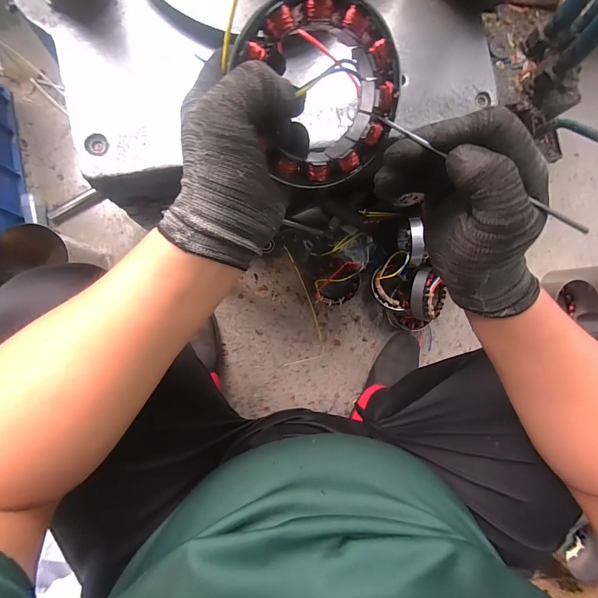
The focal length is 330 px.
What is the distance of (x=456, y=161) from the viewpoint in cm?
21.1

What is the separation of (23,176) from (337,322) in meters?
0.746

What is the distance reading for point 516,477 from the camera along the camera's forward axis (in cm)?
37.0

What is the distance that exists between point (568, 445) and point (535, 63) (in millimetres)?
518

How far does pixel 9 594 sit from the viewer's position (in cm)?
17.8

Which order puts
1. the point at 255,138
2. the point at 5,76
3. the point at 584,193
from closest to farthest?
the point at 255,138
the point at 5,76
the point at 584,193

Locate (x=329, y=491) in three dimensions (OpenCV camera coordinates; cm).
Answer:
(2.4, 15.5, 27.7)

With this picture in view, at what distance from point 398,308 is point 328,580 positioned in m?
0.562

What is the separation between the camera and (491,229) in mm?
210

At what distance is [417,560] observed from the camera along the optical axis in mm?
243

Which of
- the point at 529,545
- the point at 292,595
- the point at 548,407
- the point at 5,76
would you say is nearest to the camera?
the point at 292,595

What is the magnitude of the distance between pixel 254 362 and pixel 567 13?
77.0 cm

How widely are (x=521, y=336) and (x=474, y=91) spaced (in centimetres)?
29.2

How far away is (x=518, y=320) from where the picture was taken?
0.259 meters

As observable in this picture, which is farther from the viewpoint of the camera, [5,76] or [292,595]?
[5,76]

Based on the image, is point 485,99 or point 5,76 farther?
point 5,76

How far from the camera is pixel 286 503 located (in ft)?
0.881

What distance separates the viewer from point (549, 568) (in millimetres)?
791

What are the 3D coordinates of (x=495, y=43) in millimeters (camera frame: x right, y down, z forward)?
(287, -374, 472)

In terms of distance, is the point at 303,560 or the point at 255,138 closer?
the point at 255,138

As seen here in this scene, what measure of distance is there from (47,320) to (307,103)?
31.2 cm

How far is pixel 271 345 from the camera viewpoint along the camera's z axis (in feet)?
2.548

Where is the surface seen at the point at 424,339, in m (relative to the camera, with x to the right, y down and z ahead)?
(0.310, 0.100, 0.831)
